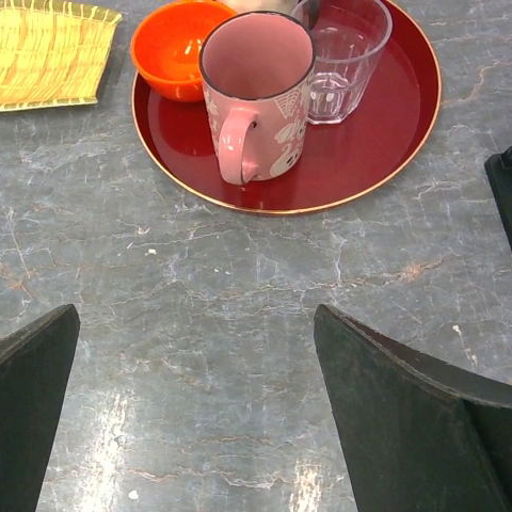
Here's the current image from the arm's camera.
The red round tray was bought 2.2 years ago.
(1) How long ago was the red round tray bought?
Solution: 2.2 years ago.
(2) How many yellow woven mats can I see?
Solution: Just one.
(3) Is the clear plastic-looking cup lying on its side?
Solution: No, the clear cup is standing upright.
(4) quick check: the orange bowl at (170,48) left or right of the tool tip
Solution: left
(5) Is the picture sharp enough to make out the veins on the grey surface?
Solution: Yes, it's fairly sharp.
